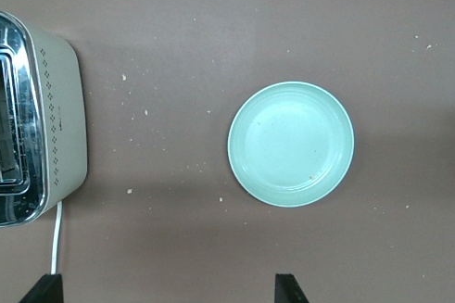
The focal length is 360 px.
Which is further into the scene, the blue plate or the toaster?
the blue plate

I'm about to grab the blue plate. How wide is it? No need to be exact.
about 0.20 metres

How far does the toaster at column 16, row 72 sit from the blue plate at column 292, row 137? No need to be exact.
about 0.40 metres

